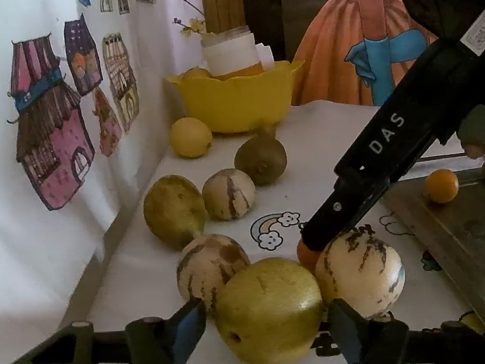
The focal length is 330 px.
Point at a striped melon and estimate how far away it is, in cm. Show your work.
Position in the image: (230, 190)
Endpoints: (223, 169), (235, 218)
Apparent size = √((235 - 223)² + (218 - 169)²) = 50 px
Actual size ≈ 4.4 cm
Distance = focal length · actual size / apparent size = 330 · 4.4 / 50 = 29.0 cm
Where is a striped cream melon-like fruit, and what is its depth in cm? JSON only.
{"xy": [362, 271], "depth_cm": 16.4}
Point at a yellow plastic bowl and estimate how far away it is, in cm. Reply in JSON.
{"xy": [235, 105], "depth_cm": 43.3}
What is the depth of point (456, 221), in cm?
26.3
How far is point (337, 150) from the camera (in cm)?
41.5
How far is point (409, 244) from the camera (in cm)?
24.5
